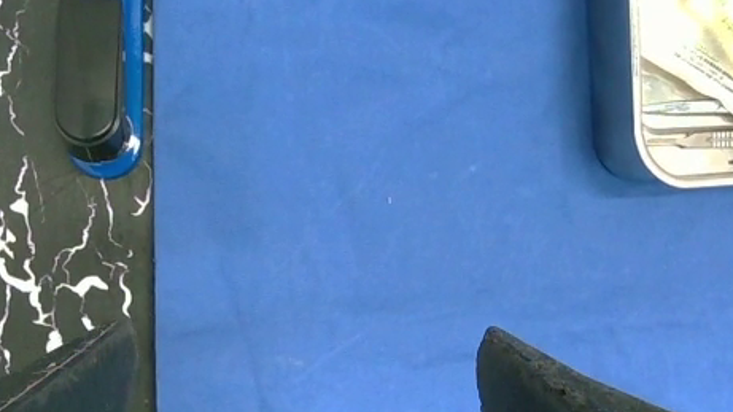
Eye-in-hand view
[INFO] lateral correction for the long white packet near (722, 24): right
[INFO] lateral correction for the blue cloth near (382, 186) (inches): right by 1.5
[INFO] forward gap from the fingertips along the gripper's pointing direction to the long white packet near (722, 24) (inches): 8.8
